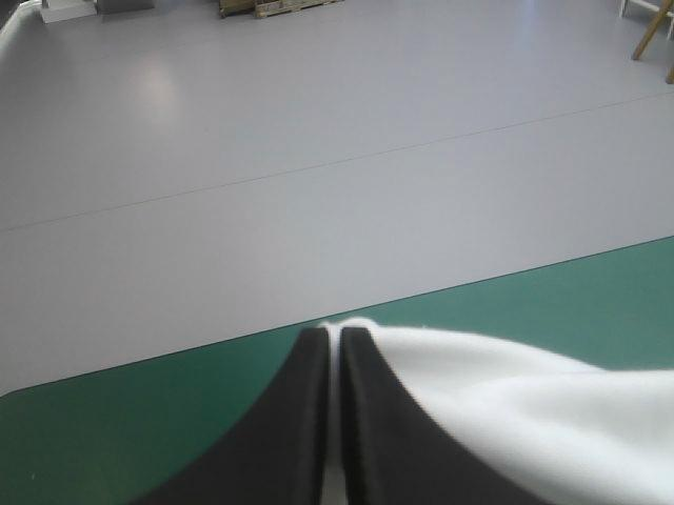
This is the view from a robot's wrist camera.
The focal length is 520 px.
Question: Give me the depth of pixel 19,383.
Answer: 647 millimeters

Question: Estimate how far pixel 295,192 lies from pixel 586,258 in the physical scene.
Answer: 465 millimeters

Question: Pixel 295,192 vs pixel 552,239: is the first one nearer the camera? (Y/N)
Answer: N

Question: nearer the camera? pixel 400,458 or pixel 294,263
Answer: pixel 400,458

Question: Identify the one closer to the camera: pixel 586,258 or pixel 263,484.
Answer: pixel 263,484

